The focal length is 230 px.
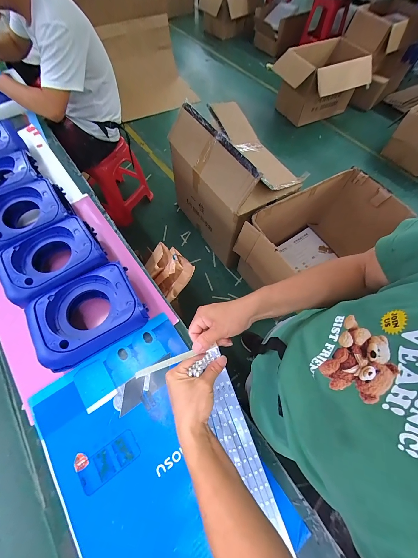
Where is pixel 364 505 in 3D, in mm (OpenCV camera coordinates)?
(123, 179, 183)

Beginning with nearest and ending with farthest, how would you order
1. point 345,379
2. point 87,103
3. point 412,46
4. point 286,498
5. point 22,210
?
point 345,379
point 286,498
point 22,210
point 87,103
point 412,46

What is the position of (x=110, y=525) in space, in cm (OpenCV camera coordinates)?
(-17.5, 43.8, 41.2)

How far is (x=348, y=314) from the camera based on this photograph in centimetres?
29.8

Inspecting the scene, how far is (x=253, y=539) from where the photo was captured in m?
0.25

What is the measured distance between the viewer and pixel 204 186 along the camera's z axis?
1140mm

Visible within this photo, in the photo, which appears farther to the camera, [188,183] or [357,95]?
[357,95]

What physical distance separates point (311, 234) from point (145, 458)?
1.35 m

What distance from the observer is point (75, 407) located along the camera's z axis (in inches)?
19.44

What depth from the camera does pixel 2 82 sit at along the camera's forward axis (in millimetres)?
766

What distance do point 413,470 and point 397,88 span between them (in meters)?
2.55

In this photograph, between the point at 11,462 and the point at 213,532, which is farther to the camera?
the point at 11,462

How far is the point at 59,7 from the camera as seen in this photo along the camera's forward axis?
71.8 cm

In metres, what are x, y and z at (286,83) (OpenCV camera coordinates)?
(0.583, -1.474, 1.748)

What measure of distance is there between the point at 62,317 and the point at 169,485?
39.5 centimetres

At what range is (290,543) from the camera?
15.86 inches

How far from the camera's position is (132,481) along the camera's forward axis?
442 millimetres

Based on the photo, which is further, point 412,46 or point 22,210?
point 412,46

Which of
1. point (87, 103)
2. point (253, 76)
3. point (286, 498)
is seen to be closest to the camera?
point (286, 498)

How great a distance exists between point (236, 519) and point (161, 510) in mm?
253

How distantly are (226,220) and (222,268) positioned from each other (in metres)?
0.39

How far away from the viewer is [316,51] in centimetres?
152.0

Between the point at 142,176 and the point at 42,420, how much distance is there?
4.510 feet
